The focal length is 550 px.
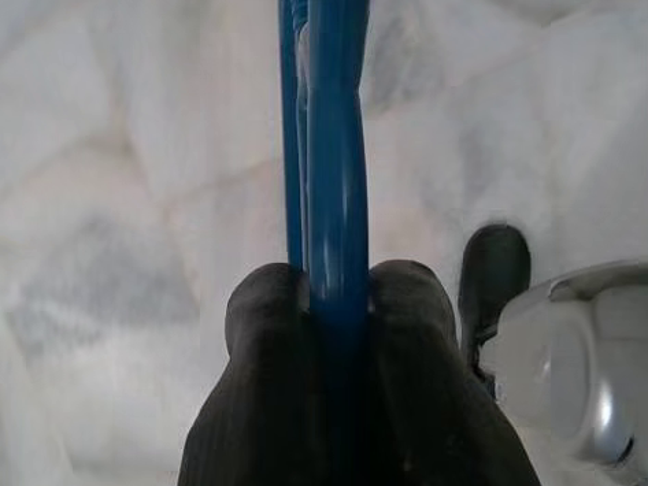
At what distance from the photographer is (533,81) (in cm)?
58.6

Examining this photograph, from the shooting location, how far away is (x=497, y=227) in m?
0.591

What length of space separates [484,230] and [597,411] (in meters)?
0.365

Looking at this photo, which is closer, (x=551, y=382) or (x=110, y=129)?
(x=551, y=382)

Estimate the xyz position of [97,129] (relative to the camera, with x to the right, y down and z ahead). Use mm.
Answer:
(-269, -135, 644)

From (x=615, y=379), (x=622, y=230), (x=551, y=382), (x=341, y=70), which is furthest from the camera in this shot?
(x=622, y=230)

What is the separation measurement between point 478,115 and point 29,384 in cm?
62.5

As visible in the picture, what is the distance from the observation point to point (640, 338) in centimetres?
22.4

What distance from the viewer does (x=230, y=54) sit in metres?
0.618

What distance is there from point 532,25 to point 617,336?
1.451 feet

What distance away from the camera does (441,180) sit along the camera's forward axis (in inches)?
23.61

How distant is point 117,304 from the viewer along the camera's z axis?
65.9cm

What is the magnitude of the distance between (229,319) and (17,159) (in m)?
0.696

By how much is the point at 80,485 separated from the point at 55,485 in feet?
0.118

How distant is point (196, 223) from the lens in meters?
0.635

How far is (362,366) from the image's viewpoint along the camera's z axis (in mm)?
77

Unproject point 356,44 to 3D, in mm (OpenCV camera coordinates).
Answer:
(4, -26, 76)

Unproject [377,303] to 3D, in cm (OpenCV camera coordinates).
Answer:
(0.8, 0.9, 8.2)

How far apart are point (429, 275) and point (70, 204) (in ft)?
2.161

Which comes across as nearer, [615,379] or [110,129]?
[615,379]

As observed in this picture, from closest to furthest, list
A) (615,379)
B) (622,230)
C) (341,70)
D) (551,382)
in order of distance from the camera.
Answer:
(341,70), (615,379), (551,382), (622,230)

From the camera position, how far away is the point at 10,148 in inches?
26.17

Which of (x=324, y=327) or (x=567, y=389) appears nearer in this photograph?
(x=324, y=327)
